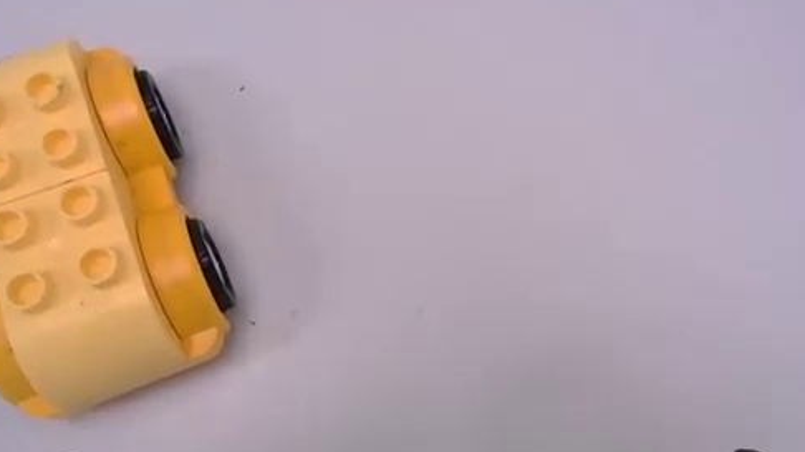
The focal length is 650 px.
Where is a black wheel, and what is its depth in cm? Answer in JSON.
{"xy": [207, 254], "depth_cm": 16.1}
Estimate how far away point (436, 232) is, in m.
0.20
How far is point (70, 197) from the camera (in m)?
0.15
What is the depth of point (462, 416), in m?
0.18
